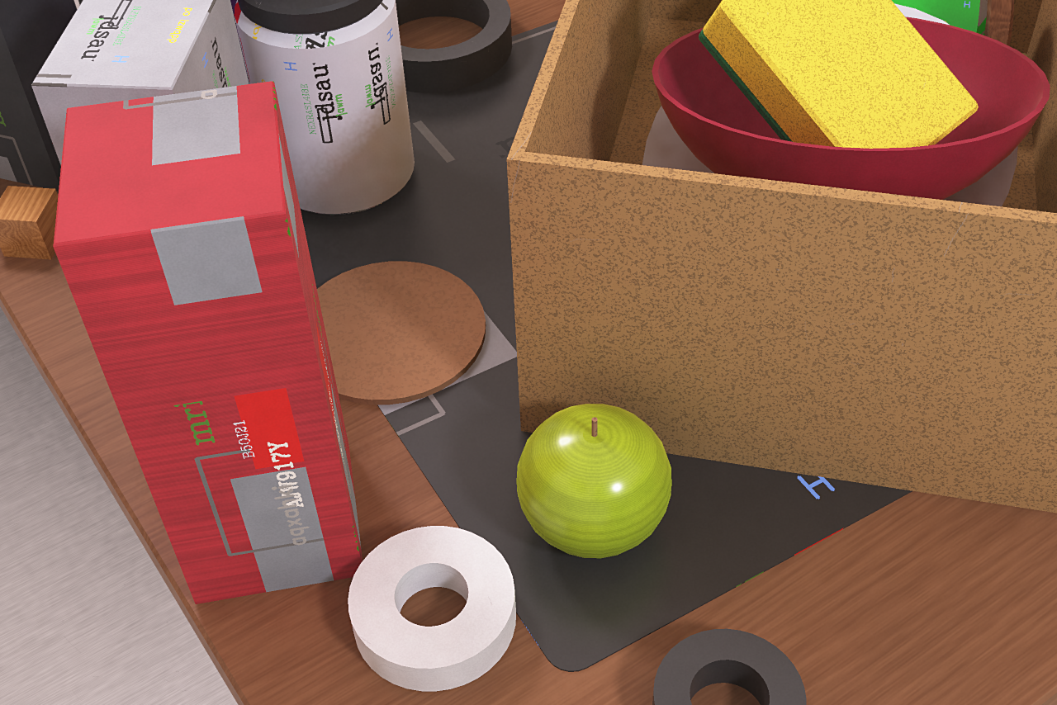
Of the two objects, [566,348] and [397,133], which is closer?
[566,348]

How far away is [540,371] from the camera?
23.99 inches

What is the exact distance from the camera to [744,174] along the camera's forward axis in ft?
1.987

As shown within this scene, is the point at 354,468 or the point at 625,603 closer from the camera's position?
the point at 625,603

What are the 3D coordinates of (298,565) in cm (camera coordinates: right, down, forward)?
(-10.2, 9.4, 57.4)

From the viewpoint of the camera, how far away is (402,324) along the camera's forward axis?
692 millimetres

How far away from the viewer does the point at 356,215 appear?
0.761 meters

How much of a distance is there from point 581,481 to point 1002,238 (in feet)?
0.635

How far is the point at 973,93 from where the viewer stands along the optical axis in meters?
0.682

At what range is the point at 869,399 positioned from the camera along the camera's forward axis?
0.574 m

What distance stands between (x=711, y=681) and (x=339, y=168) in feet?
1.163

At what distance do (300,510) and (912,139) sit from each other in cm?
32.8

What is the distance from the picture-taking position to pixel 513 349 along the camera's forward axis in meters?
0.683

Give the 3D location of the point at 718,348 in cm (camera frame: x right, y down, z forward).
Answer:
(8.4, -0.2, 57.2)

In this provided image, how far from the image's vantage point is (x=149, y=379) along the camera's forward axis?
1.560 feet

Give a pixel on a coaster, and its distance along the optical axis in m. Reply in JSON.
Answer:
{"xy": [400, 331], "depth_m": 0.689}

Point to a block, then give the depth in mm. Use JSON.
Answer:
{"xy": [28, 222], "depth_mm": 724}

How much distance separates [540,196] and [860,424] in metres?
0.183
